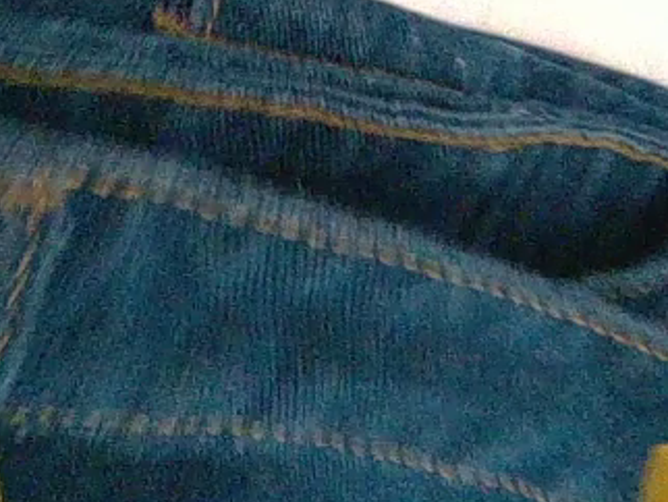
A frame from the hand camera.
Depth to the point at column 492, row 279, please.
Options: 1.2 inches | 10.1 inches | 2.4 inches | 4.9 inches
4.9 inches
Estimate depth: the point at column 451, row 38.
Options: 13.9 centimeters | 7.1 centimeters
13.9 centimeters
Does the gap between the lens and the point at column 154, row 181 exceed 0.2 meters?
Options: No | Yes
No
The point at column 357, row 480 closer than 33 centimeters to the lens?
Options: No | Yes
Yes
